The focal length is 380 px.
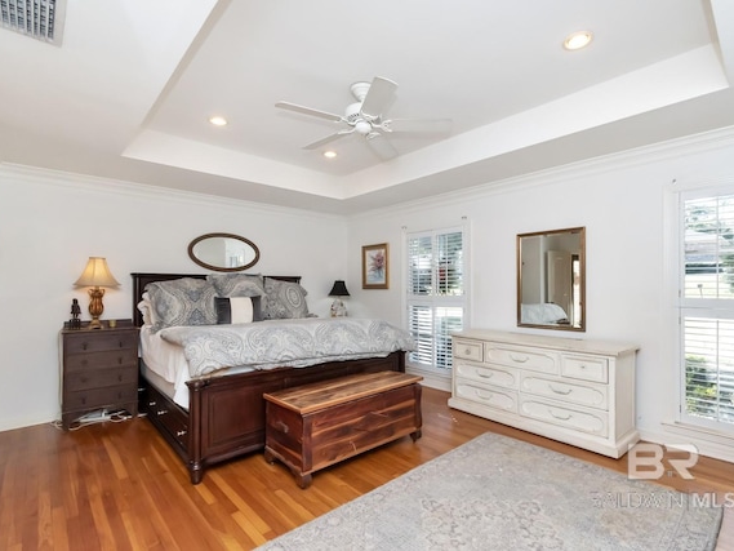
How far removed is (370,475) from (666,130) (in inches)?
125

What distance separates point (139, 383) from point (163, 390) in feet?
3.12

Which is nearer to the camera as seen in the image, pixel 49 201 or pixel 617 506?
pixel 617 506

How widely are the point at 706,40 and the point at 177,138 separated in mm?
3896

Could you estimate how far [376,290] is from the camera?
5.45 m

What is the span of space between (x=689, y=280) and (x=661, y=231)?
1.37ft

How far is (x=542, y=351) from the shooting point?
3163 millimetres

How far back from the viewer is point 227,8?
1.89 metres

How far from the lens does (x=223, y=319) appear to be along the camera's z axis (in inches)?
153

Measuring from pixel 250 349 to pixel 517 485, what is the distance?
6.49 feet

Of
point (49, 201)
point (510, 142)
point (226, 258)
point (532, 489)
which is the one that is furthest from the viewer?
point (226, 258)

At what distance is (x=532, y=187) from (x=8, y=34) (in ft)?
12.5

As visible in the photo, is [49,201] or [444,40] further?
[49,201]

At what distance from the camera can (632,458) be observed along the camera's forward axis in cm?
273

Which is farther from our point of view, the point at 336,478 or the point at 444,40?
the point at 336,478

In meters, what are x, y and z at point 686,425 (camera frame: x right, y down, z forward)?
(2.39, 1.12, 2.81)

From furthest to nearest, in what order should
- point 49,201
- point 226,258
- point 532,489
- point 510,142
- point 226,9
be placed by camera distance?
point 226,258
point 49,201
point 510,142
point 532,489
point 226,9

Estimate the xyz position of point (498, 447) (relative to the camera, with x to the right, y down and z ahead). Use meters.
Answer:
(1.01, 1.32, 2.93)

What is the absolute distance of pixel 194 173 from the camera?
147 inches

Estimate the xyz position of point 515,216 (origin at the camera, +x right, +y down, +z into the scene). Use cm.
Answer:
(152, -61, 390)

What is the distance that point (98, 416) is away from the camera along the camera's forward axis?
3680mm

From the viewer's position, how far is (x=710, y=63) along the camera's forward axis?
2132 mm

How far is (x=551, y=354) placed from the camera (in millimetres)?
3103
